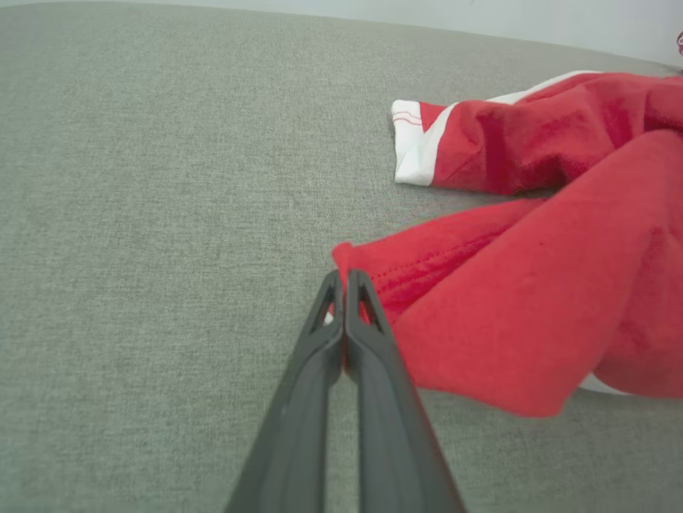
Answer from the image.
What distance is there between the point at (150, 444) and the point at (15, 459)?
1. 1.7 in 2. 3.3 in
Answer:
1
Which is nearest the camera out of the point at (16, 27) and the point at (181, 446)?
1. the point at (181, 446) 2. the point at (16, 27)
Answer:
1
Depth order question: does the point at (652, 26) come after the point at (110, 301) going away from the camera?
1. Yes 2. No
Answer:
1
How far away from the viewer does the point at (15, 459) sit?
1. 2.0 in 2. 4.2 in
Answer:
2
